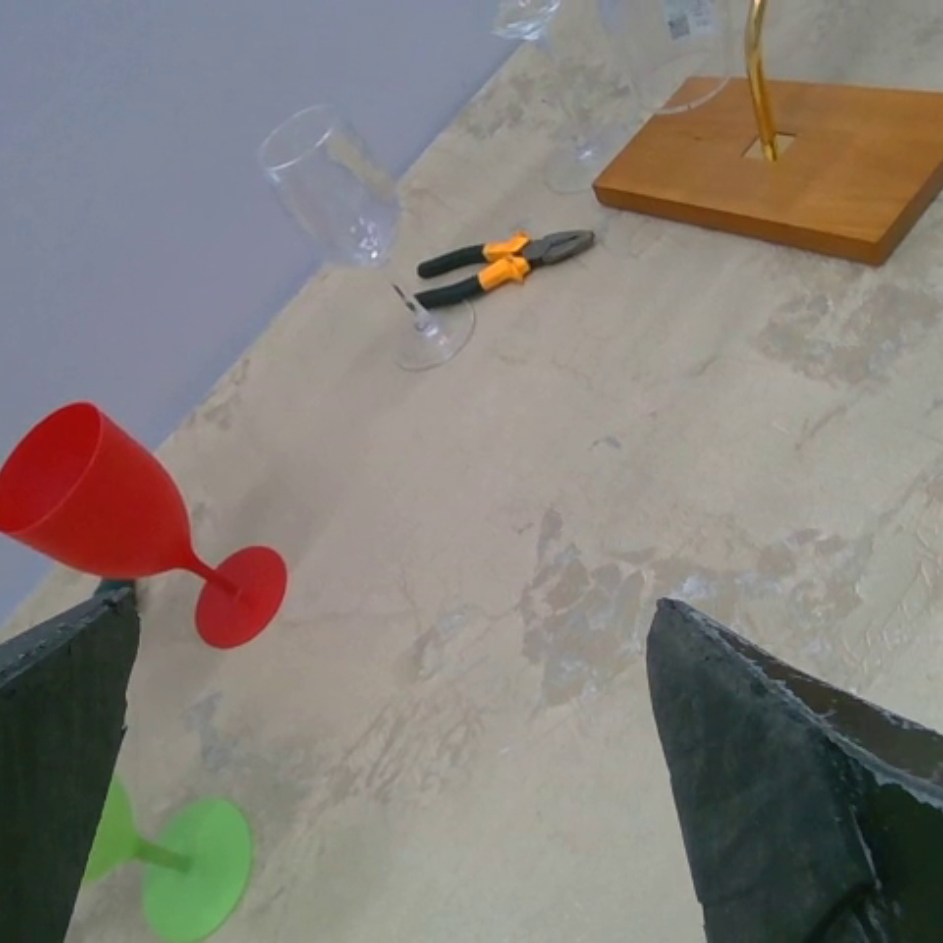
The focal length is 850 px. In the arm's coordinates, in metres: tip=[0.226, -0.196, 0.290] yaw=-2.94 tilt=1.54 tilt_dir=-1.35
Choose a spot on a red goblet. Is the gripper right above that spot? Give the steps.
Red goblet: at (85, 496)
Going straight down, the gripper lands at: (729, 925)
Gap right in the image ≈ -0.245 m
Gap up in the image ≈ 0.189 m
Image right, in the arm's axes = (cos(yaw), sin(yaw)) = (cos(-2.94), sin(-2.94)) = (-0.980, -0.200)
Image up, in the arm's axes = (-sin(yaw), cos(yaw)) = (0.200, -0.980)
Move = gap right × image right + gap up × image up = -0.245 × (-0.980, -0.200) + 0.189 × (0.200, -0.980) = (0.278, -0.136) m
New position = tip + move = (0.226, -0.196) + (0.278, -0.136) = (0.504, -0.332) m
Distance to move = √(0.278² + (-0.136)²) = 0.309 m
Lined up (within 0.02 m)? 0.309 ≥ 0.02, so no
